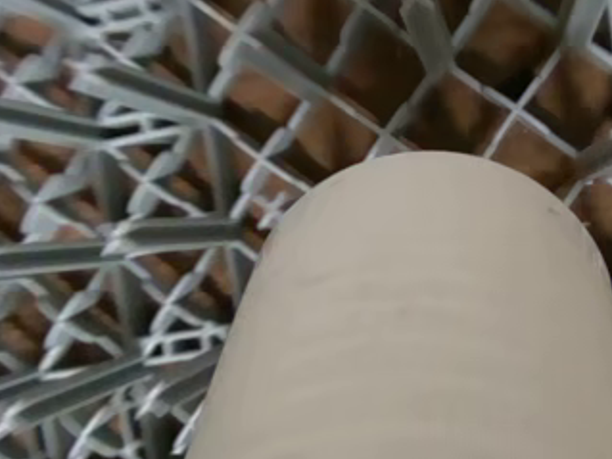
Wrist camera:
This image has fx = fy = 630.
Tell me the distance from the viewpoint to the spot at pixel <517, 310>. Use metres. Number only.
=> 0.079
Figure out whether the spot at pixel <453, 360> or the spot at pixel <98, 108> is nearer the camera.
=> spot at pixel <453, 360>
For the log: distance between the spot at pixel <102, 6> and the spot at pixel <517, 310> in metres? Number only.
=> 0.262
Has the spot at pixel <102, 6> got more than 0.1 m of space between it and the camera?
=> Yes
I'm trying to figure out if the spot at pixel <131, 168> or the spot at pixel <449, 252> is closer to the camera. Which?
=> spot at pixel <449, 252>
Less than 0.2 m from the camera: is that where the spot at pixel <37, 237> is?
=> No
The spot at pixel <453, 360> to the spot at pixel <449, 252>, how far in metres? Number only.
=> 0.020
